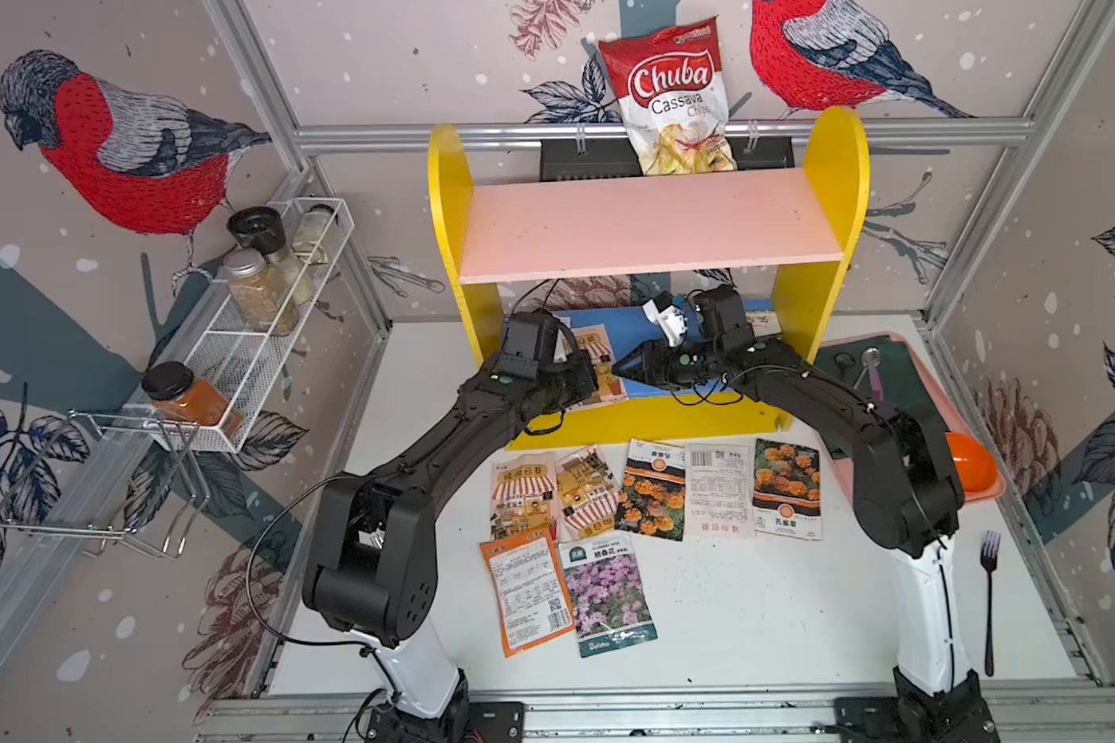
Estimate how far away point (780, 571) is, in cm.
89.3
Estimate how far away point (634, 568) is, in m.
0.883
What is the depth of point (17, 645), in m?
0.497
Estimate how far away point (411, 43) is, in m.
0.861
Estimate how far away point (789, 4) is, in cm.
84.0
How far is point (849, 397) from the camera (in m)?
0.635
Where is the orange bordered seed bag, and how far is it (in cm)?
(533, 604), 85.2 cm
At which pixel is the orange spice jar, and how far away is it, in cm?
(172, 389), 59.5 cm
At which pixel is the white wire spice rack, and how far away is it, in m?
(208, 395), 0.642 m
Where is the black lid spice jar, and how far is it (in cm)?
(257, 229), 73.9 cm
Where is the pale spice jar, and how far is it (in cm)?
(313, 233), 87.2 cm
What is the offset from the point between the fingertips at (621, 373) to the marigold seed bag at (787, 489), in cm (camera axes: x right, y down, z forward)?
27.8, 19.5, 4.5
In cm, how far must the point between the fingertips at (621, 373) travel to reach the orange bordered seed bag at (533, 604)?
37.1
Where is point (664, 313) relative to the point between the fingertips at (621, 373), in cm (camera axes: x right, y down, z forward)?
6.7, -9.3, -3.7
